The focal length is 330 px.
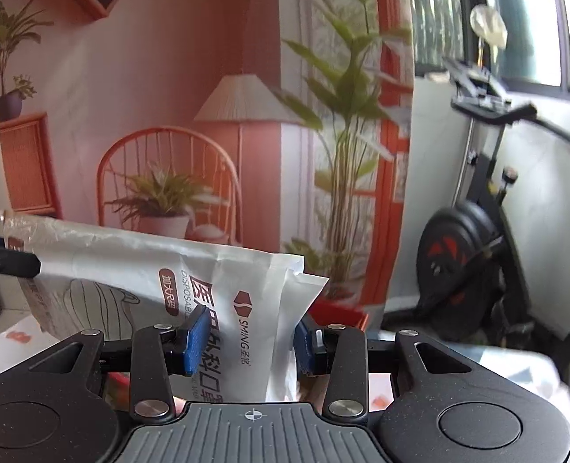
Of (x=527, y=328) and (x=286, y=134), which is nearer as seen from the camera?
(x=527, y=328)

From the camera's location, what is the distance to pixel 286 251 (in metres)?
1.01

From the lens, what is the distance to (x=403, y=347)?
8.3 centimetres

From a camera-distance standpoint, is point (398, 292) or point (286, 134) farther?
point (398, 292)

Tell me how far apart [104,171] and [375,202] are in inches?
31.51

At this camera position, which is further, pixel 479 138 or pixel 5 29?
pixel 479 138

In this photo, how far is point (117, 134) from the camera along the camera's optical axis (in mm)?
797

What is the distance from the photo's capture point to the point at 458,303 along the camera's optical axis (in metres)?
1.07

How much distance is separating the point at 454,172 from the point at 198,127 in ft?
3.69

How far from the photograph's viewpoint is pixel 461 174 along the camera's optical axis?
1.33 m

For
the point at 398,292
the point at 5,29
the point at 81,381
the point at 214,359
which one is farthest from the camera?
the point at 398,292

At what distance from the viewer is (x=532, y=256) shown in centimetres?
100.5

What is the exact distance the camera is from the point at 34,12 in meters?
0.60

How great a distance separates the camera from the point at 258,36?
2.493 ft

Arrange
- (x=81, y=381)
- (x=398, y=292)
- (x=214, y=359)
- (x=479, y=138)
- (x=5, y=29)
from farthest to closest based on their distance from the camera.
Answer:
(x=398, y=292), (x=479, y=138), (x=5, y=29), (x=214, y=359), (x=81, y=381)

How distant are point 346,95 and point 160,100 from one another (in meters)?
0.50

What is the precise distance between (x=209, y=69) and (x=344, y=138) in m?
0.41

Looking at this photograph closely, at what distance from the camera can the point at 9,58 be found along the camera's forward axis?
2.061 feet

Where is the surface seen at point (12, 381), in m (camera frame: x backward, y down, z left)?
(-0.049, 0.034, 0.059)

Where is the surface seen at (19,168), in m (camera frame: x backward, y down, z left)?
(-0.761, -0.200, 0.804)

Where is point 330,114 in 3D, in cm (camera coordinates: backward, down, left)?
(-86.7, -32.0, -13.0)

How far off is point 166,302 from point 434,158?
1405 millimetres

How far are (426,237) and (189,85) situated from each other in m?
1.04
